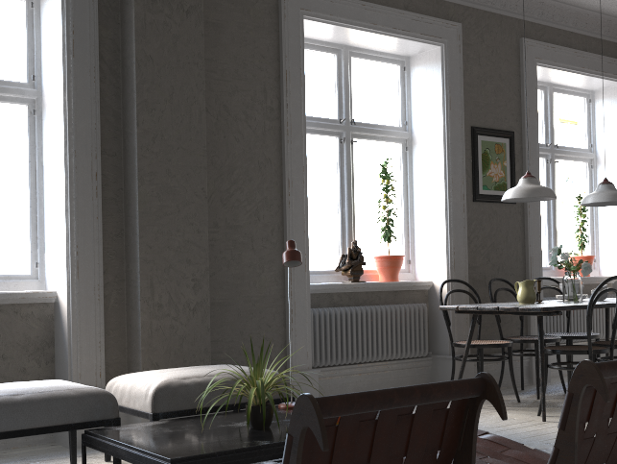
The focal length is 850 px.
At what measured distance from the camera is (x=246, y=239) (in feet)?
18.5

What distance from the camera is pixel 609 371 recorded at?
7.00 ft

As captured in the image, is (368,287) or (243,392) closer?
(243,392)

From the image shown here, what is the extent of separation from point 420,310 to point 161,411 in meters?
3.12

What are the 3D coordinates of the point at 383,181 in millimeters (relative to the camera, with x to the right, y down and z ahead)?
(593, -401, 6759)

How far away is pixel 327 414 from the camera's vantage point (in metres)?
1.61

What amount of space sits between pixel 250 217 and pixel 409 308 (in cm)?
168

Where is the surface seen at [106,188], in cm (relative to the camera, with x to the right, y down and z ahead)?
(-120, -26, 509)

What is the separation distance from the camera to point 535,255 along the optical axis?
733cm

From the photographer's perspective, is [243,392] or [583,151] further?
[583,151]

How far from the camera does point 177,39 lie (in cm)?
521

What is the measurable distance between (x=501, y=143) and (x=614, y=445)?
509cm

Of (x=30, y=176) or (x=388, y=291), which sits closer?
(x=30, y=176)

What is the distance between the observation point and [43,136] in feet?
17.2

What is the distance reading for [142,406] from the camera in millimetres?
4064

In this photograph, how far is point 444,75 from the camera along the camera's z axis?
6812 millimetres

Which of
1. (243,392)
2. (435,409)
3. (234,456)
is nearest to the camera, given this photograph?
(435,409)

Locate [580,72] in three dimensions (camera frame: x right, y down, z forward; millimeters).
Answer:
(2495, -1461, 7877)

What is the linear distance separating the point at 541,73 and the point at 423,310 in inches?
103

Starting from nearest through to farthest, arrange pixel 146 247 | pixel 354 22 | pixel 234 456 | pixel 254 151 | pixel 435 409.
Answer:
pixel 435 409
pixel 234 456
pixel 146 247
pixel 254 151
pixel 354 22

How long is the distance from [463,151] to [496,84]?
75 centimetres

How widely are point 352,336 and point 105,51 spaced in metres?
2.68

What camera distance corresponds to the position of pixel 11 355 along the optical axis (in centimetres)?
491
